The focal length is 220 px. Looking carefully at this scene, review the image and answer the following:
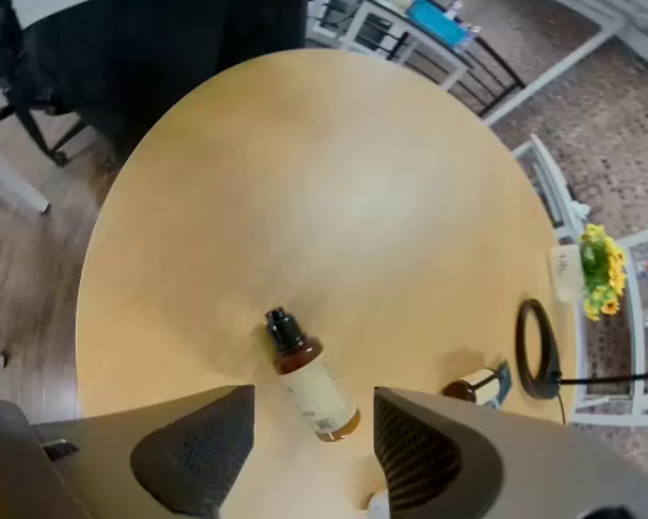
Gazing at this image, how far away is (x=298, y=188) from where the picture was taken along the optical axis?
0.172 metres

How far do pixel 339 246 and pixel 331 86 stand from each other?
0.746 ft

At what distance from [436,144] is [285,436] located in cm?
39.6

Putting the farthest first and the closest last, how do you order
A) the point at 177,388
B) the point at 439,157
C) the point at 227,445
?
1. the point at 439,157
2. the point at 177,388
3. the point at 227,445

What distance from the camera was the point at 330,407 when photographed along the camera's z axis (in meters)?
0.101

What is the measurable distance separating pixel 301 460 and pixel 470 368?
18.8 cm

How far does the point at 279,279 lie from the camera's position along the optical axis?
0.468 ft

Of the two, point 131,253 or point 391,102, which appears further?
point 391,102

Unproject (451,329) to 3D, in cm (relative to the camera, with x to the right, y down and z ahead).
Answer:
(12.6, 6.7, 19.3)

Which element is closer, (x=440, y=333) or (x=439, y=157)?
(x=440, y=333)

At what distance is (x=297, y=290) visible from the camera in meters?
0.145

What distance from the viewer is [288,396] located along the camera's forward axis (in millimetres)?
120

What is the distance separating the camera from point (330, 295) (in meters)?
0.154

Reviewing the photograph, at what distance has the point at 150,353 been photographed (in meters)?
0.097

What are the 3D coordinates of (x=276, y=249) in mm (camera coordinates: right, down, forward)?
(-32, -7, 148)

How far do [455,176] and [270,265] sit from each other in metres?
0.299

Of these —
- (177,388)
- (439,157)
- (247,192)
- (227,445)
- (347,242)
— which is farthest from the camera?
(439,157)

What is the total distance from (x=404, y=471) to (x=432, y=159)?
33.1cm

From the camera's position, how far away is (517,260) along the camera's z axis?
307 millimetres

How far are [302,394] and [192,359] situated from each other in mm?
67

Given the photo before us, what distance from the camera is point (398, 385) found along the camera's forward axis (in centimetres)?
15.2

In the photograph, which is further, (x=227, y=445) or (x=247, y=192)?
(x=247, y=192)

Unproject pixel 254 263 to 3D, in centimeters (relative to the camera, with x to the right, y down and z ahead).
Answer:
(-4.5, 0.2, 13.9)
